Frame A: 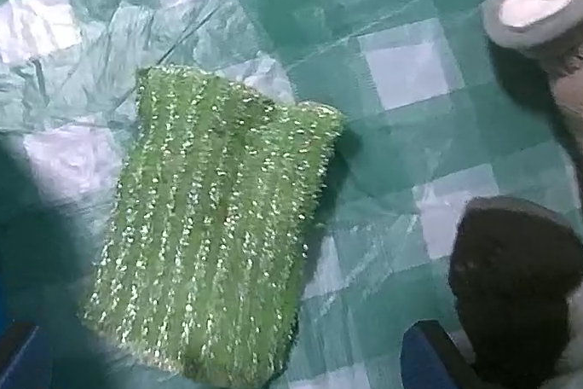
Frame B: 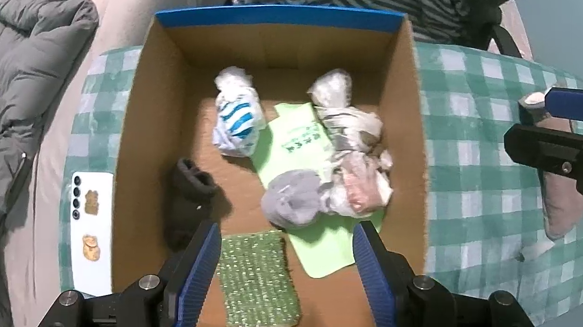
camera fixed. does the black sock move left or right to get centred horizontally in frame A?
left
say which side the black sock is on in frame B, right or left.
left
